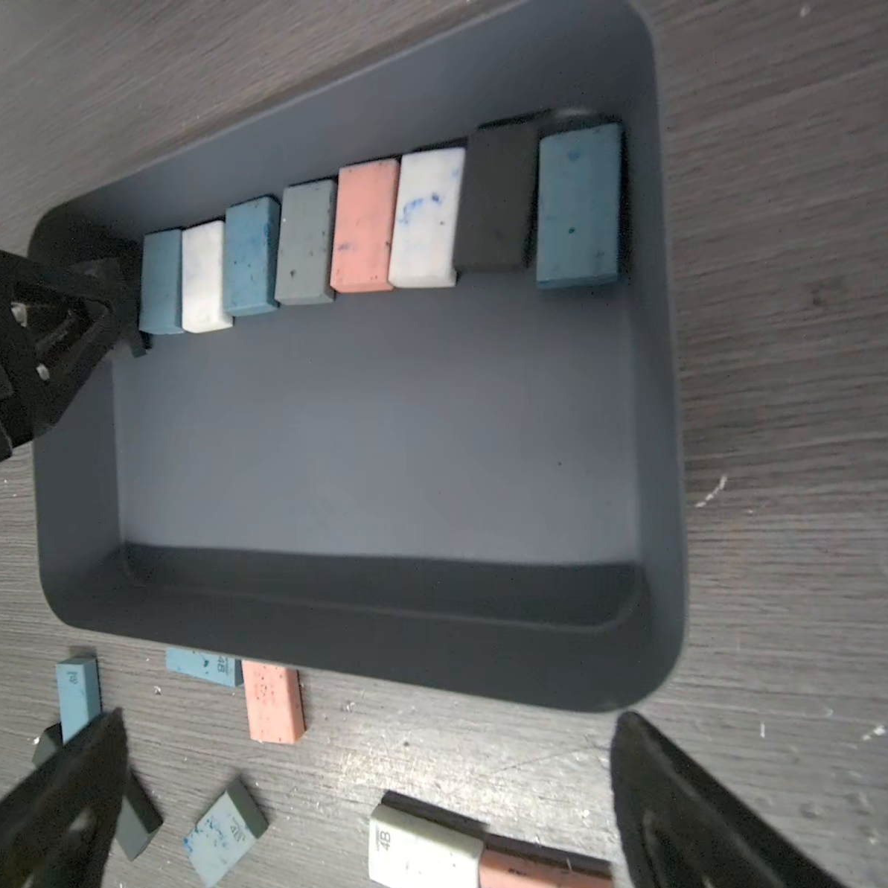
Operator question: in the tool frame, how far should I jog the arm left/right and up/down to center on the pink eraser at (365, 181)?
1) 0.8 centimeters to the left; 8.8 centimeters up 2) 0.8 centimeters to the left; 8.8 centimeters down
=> 1
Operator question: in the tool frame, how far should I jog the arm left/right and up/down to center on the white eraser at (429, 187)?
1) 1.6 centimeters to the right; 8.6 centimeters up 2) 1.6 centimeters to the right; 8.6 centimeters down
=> 1
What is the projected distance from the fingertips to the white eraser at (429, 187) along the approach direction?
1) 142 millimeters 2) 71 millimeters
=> 1
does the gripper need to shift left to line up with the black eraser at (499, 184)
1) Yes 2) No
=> 2
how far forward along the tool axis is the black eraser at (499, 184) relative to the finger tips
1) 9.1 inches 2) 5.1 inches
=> 2
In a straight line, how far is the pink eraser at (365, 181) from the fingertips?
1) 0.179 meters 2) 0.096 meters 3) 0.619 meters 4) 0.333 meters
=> 1
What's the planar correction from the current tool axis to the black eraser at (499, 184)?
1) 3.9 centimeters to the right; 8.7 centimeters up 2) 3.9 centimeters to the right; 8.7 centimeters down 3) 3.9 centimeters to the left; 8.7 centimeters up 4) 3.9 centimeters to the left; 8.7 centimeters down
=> 1
